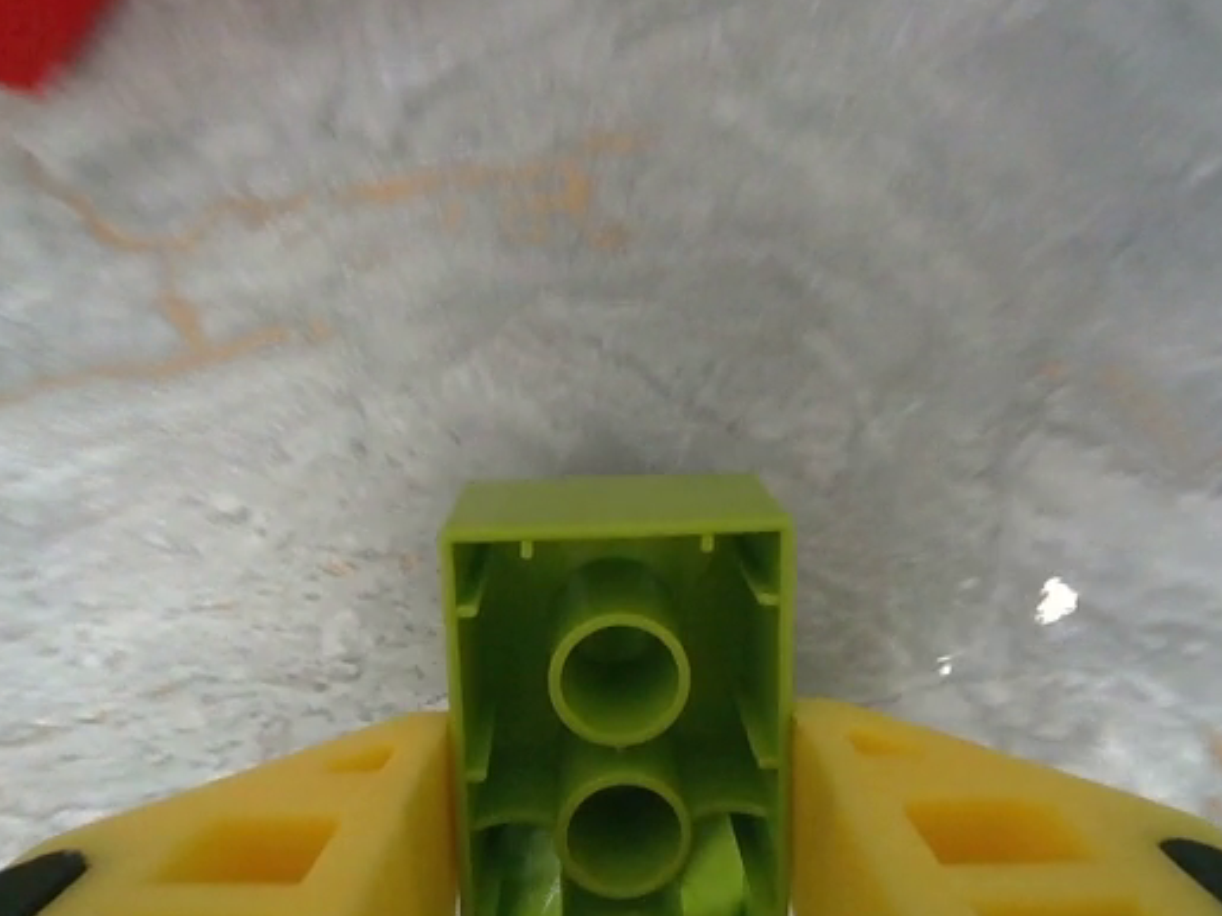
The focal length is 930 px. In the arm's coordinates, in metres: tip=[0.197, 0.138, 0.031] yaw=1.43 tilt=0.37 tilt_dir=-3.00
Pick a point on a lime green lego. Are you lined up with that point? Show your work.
Lime green lego: at (615, 606)
Where the gripper would land: (621, 750)
Error right in the picture ~ 0.000 m
Error up in the picture ~ 0.016 m
Picture right, in the arm's axes = (cos(yaw), sin(yaw)) = (cos(1.43), sin(1.43)) = (0.140, 0.990)
Picture up, in the arm's axes = (-sin(yaw), cos(yaw)) = (-0.990, 0.140)
Move = error right * picture right + error up * picture up = 0.000 * (0.140, 0.990) + 0.016 * (-0.990, 0.140) = (-0.016, 0.002) m
Target = tip + move = (0.197, 0.138) + (-0.016, 0.002) = (0.181, 0.140) m
Distance to move = sqrt((-0.016)**2 + 0.002**2) = 0.016 m
Lined up (within 0.02 m)? 0.016 < 0.02, so yes
